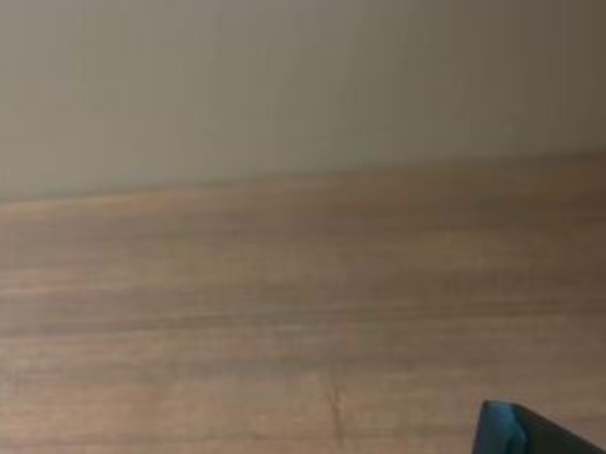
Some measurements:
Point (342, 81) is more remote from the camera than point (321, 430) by 10.3 inches.
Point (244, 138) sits 24.1 inches from the camera.
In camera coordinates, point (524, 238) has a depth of 20.3 inches.
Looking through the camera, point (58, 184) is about 23.8 inches away.
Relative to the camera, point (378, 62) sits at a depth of 23.5 inches.
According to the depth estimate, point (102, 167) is 23.8 inches from the camera.
